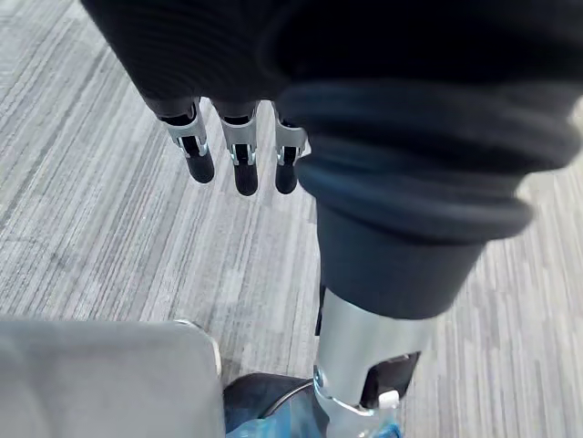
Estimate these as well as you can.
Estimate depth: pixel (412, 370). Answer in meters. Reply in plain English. It's roughly 0.090 metres from the lens.
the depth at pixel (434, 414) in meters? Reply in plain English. Approximately 0.597 metres.
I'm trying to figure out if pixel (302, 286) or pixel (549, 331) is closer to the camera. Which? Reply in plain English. Pixel (302, 286).
